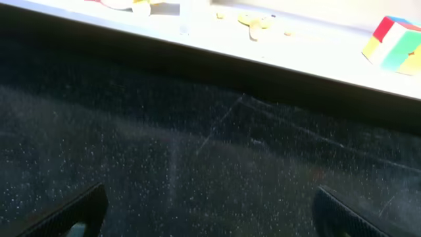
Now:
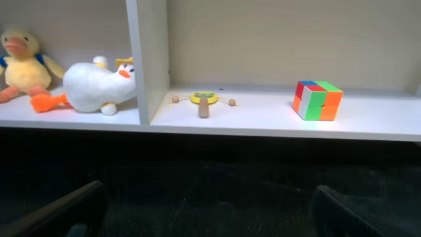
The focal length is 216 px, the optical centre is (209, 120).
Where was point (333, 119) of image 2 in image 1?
[414, 74]
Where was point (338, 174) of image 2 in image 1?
[389, 139]
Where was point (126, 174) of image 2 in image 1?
[152, 91]
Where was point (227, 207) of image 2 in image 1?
[260, 146]
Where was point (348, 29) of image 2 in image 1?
out of view
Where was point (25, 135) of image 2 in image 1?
[46, 30]
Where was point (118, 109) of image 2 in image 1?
[152, 11]
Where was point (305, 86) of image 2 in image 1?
[396, 23]
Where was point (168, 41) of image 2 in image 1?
out of view
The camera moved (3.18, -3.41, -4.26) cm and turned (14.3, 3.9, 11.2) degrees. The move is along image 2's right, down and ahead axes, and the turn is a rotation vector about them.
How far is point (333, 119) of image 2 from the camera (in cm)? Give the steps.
In image 1: (414, 74)
Lens distortion: small
Without the rotation = (414, 74) rotated by (-14.3, -3.9, -11.2) degrees = (374, 96)
Parallax in x = 374 - 333 = 41 px
Pixels from centre = 374 - 209 = 165 px
Depth = (focal length · move right - pixels from centre · move ahead) / parallax = (216 · 3.18 - 165 · (-4.26)) / 41 = (686.88 - (-702.9)) / 41 = 1389.78 / 41 = 33.9 cm
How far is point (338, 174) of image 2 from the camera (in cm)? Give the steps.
In image 1: (389, 139)
Lens distortion: small
Without the rotation = (389, 139) rotated by (-14.3, -3.9, -11.2) degrees = (376, 159)
Parallax in x = 376 - 338 = 38 px
Pixels from centre = 376 - 209 = 167 px
Depth = (focal length · move right - pixels from centre · move ahead) / parallax = (216 · 3.18 - 167 · (-4.26)) / 38 = (686.88 - (-711.42)) / 38 = 1398.3 / 38 = 36.8 cm
